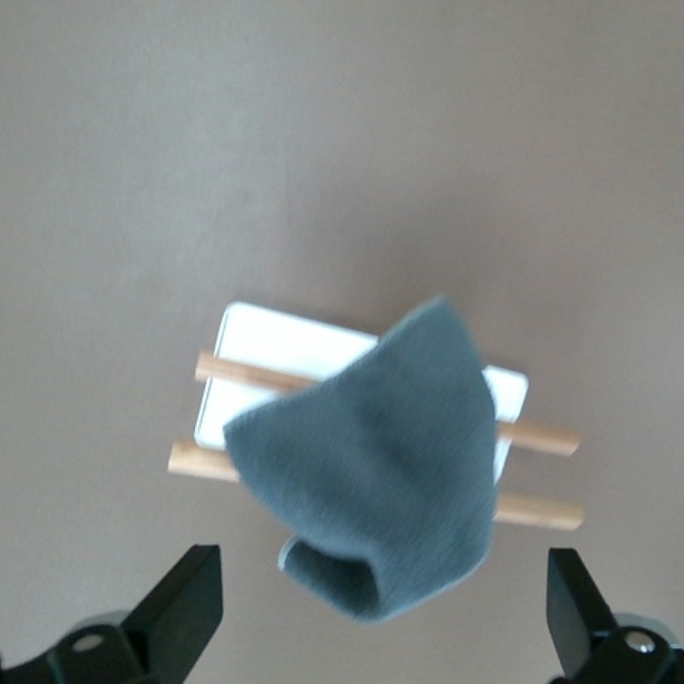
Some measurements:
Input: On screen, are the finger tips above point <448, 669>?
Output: Yes.
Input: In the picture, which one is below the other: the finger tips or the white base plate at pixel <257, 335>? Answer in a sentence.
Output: The finger tips appear below the white base plate at pixel <257, 335> in the picture.
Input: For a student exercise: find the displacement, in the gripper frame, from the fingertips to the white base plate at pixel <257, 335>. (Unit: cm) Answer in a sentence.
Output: I'd say 10.6 centimeters to the left, 5.1 centimeters up and 23.1 centimeters forward.
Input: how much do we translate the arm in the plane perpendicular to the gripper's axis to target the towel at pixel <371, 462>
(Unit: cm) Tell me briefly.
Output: Approximately 1.2 centimeters to the left and 0.7 centimeters up.
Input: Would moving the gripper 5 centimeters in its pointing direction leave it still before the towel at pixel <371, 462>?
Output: Yes.
